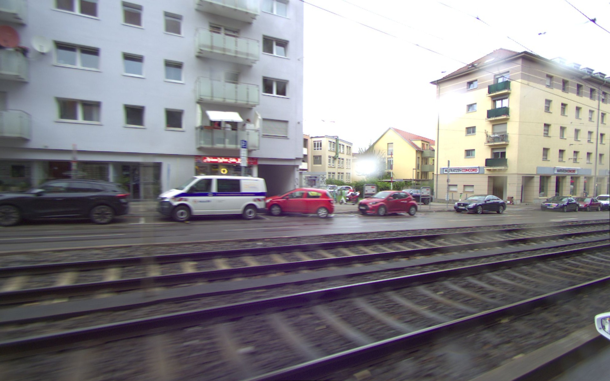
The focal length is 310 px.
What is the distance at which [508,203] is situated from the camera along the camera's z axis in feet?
107

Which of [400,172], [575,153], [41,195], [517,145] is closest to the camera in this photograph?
[41,195]

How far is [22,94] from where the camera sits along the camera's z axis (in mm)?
15374

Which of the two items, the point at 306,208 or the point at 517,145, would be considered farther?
the point at 517,145

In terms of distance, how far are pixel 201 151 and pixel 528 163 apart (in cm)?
3612

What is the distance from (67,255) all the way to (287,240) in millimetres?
4914

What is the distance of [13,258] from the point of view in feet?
19.5

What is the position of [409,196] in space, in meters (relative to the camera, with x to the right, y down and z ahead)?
(6.50, 0.23, 19.90)

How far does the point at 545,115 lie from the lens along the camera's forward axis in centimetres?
3740

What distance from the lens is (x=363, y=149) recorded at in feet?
201

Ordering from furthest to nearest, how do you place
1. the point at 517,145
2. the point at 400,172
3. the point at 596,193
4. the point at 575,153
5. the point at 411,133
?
the point at 411,133 → the point at 400,172 → the point at 575,153 → the point at 596,193 → the point at 517,145

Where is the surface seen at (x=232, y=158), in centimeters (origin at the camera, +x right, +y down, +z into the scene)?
(-492, -213, 2054)

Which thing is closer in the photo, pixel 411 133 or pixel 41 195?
pixel 41 195

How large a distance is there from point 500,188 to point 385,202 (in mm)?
29121

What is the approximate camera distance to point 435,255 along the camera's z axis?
7209 mm

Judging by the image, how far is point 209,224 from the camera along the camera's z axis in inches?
539

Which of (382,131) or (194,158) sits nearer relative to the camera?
(194,158)

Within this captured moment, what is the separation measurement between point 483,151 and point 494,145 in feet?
4.60

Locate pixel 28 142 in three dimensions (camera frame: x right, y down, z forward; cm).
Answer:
(-1387, -241, 1558)

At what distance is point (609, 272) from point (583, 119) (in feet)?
161

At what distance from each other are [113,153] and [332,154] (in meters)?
52.7

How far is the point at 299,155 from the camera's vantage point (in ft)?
74.9

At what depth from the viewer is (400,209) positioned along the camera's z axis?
64.2ft
